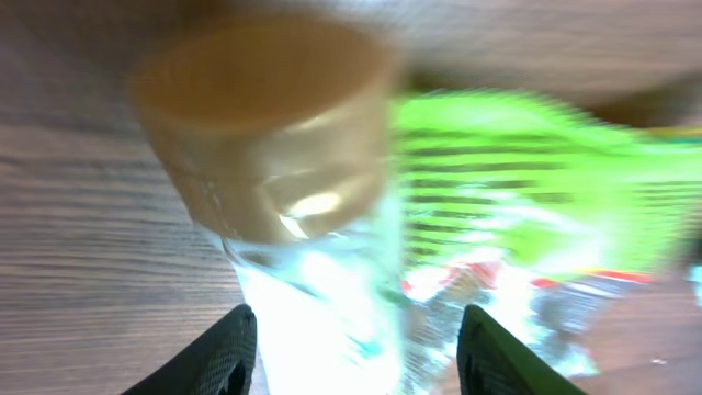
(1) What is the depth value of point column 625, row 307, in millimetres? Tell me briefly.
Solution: Depth: 239 millimeters.
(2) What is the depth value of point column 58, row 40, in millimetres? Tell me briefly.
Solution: Depth: 93 millimeters.
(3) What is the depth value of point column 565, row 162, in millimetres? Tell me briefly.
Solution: Depth: 124 millimeters.
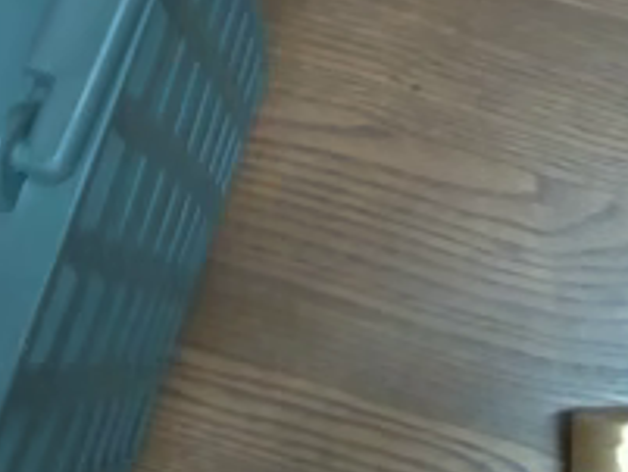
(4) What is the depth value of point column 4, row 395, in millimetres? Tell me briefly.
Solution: Depth: 235 millimeters.
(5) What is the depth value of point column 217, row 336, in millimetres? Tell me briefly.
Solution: Depth: 480 millimeters.
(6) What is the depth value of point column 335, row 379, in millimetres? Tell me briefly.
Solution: Depth: 470 millimeters.
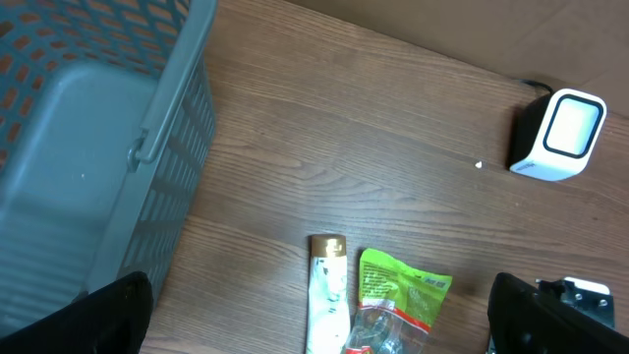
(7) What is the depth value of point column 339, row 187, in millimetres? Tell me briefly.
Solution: Depth: 484 millimeters.
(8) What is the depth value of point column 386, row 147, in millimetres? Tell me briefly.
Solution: Depth: 504 millimeters.
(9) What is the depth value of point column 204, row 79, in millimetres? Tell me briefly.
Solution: Depth: 318 millimeters.
